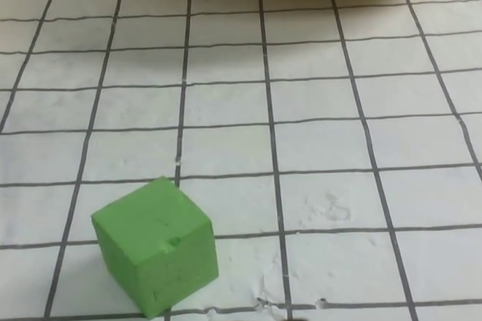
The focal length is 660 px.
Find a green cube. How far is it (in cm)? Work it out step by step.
Position in the image: (152, 226)
Edges: (127, 195), (190, 293)
Span in the image = √((190 - 127)² + (293 - 195)²) = 117 px
Real span ≈ 4.6 cm
Distance = focal length · real span / span in the image = 660 · 4.6 / 117 = 25.9 cm
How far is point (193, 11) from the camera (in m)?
0.437
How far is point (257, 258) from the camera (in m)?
0.281
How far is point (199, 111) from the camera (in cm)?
35.7
